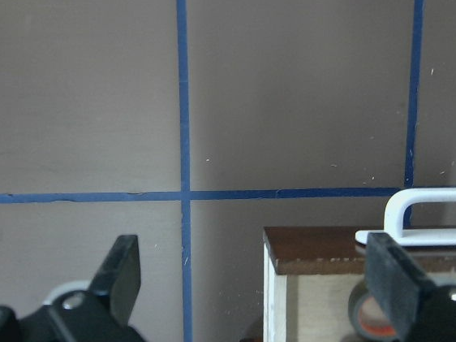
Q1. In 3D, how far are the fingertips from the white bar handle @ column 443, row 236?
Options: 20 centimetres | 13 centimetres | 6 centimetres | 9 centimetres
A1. 20 centimetres

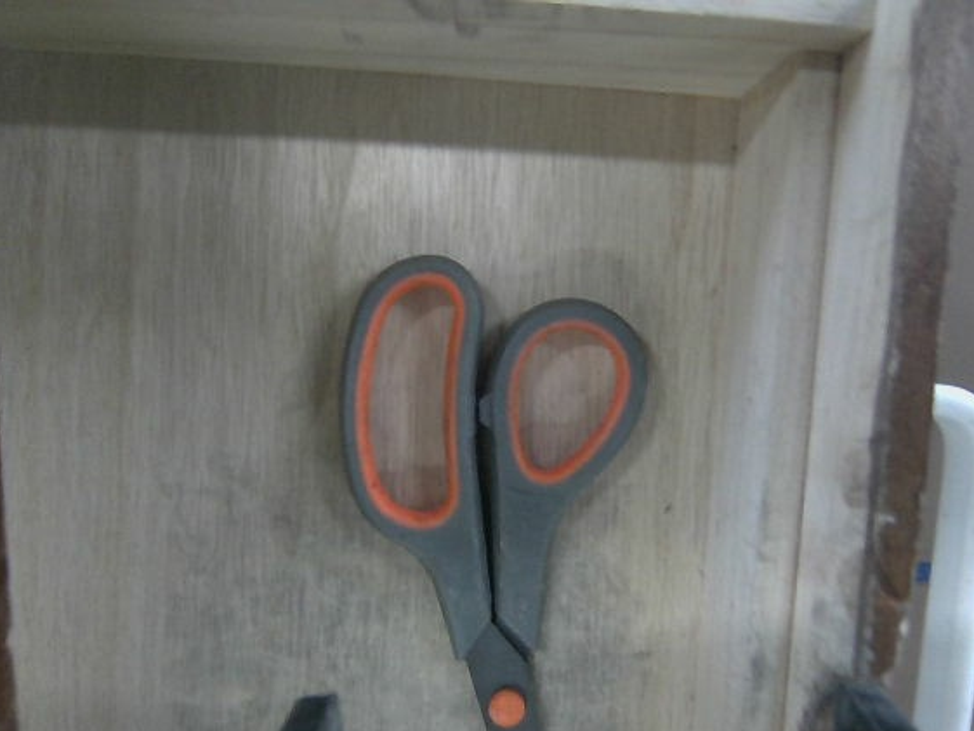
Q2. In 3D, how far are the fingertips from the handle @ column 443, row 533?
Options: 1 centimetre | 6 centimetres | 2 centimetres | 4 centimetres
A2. 6 centimetres

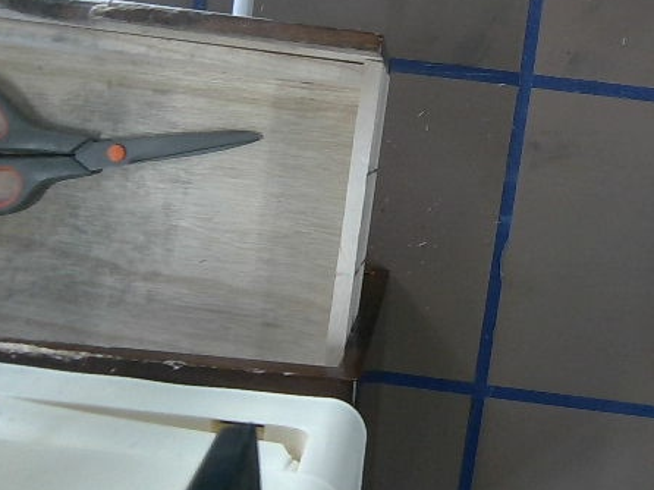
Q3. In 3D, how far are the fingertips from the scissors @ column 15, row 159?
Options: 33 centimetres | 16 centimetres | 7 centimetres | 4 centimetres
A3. 33 centimetres

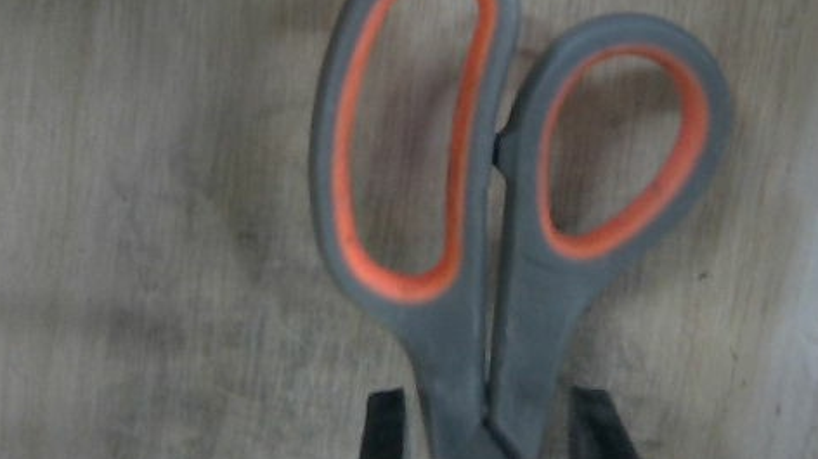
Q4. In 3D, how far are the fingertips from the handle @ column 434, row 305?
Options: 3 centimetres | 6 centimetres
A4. 3 centimetres

